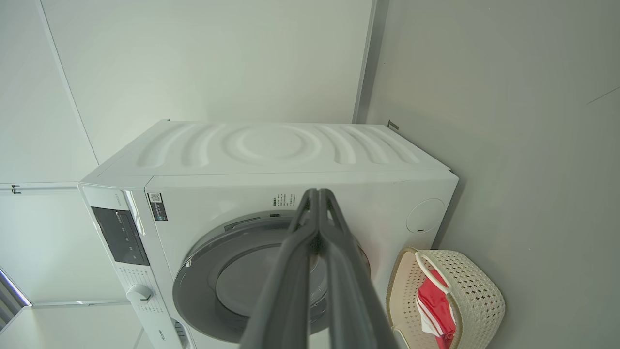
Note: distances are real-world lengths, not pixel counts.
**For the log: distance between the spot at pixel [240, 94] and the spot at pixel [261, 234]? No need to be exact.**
Approximately 68 centimeters.

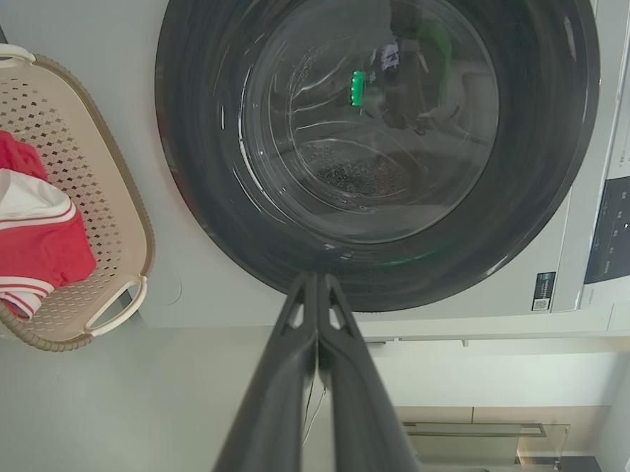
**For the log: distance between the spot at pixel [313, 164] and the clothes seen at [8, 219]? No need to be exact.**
Approximately 34 centimeters.

